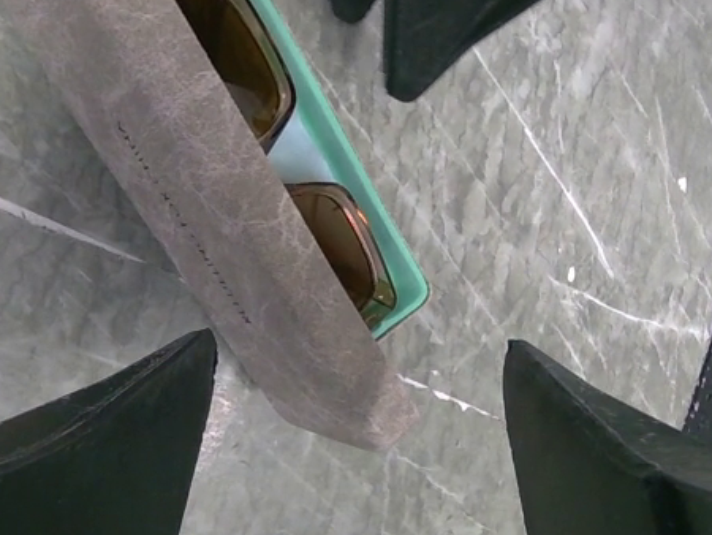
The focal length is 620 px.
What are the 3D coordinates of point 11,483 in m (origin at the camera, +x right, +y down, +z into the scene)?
(-0.039, 0.024, 0.070)

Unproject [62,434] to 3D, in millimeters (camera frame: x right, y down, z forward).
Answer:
(-41, 23, 87)

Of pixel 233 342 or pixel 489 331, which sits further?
pixel 489 331

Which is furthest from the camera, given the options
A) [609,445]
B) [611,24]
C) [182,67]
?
[611,24]

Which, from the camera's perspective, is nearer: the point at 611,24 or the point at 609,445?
the point at 609,445

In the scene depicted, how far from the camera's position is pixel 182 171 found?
0.485ft

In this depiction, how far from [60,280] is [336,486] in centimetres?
13.6

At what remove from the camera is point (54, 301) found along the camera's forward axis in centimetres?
21.0

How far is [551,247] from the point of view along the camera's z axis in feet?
1.031

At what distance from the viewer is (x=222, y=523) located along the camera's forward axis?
9.41 inches

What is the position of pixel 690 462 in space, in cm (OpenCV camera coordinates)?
(4.2, 2.5, 7.5)

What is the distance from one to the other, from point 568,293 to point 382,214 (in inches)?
5.16

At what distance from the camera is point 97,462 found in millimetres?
90

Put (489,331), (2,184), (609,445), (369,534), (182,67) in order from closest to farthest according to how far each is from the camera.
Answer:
(609,445), (182,67), (2,184), (369,534), (489,331)

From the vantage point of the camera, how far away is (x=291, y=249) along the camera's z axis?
0.154 meters

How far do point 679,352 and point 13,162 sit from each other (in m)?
0.359

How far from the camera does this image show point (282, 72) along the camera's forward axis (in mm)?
210

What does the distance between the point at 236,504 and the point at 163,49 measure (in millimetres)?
174

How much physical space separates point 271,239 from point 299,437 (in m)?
0.127

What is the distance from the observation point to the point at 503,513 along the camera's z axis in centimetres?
30.6

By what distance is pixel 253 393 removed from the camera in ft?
0.798

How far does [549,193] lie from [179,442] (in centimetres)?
24.1

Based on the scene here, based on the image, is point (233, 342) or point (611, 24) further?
point (611, 24)
